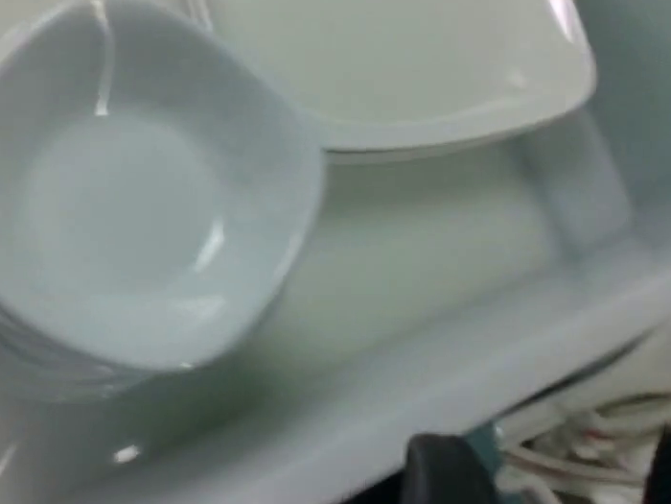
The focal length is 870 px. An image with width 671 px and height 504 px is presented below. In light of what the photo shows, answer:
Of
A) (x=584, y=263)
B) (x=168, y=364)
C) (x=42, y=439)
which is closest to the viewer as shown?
(x=168, y=364)

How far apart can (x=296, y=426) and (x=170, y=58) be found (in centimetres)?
14.0

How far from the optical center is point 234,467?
29.0 centimetres

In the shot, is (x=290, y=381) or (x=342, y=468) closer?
(x=342, y=468)

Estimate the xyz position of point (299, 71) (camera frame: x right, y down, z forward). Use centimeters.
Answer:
(-1.9, -9.3, 45.3)

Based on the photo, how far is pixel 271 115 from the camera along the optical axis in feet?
0.978

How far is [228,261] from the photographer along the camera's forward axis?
288 millimetres

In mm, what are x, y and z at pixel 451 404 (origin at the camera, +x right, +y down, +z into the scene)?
(40, 53, 306)

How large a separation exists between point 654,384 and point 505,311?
9.2cm

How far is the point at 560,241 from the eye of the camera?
53.5cm

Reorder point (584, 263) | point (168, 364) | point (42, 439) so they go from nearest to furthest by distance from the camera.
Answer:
point (168, 364) < point (42, 439) < point (584, 263)

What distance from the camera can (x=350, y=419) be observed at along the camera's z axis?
29.5 centimetres

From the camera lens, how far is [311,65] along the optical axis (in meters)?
0.458

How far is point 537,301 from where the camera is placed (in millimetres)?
398

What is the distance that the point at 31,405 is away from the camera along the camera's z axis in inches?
14.77

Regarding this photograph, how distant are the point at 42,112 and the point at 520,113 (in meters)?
0.285

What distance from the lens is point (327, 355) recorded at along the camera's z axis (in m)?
0.447

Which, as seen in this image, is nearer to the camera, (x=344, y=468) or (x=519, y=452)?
(x=344, y=468)

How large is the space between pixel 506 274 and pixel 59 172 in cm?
29.5

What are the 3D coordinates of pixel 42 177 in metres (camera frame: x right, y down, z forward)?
(-0.099, -0.025, 0.287)

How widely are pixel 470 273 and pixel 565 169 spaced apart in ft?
0.335

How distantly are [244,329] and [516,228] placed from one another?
0.921ft

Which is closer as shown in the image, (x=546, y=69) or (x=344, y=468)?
(x=344, y=468)
